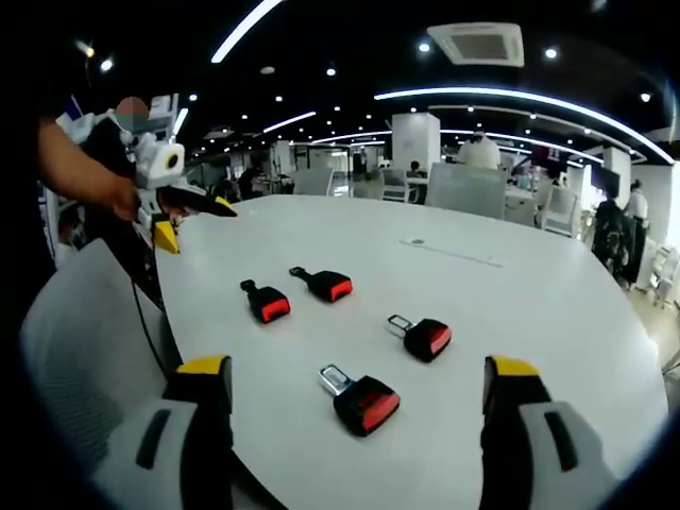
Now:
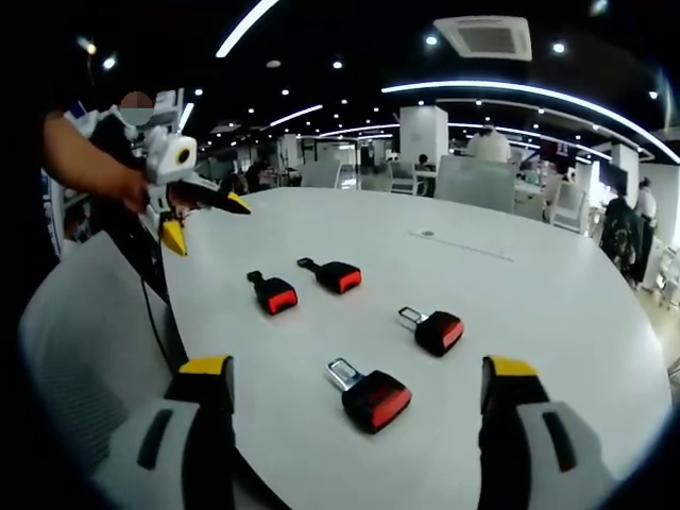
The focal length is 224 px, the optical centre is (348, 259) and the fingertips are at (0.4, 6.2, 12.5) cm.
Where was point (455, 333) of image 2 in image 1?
[442, 339]
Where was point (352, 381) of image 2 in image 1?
[343, 387]
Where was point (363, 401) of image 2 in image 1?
[353, 405]
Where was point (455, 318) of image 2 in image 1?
[442, 325]
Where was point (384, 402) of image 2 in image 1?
[373, 406]
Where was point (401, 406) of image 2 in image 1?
[390, 410]
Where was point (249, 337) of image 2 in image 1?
[242, 344]
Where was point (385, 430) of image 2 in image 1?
[375, 433]
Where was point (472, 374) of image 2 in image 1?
[459, 379]
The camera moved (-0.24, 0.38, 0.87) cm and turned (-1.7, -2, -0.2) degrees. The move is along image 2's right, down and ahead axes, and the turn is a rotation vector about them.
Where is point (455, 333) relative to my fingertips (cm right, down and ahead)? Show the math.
In image 1: (442, 339)
Lens distortion: too large to triangulate
Depth by eye ≈ 22.8 cm
Right of the camera ≈ 12.4 cm
Down from the camera ≈ 8.5 cm
From the fingertips = (right, down, depth) − fingertips = (12.4, 8.5, 22.8) − (0.4, 6.2, 12.5) = (12.0, 2.3, 10.3) cm
Between the fingers? no
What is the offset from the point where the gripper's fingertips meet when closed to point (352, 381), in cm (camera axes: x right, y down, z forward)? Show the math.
In image 1: (343, 387)
Lens distortion: too large to triangulate
Depth by eye ≈ 20.2 cm
Right of the camera ≈ 0.4 cm
Down from the camera ≈ 12.3 cm
From the fingertips = (right, down, depth) − fingertips = (0.4, 12.3, 20.2) − (0.4, 6.2, 12.5) = (0.0, 6.1, 7.7) cm
Between the fingers? no
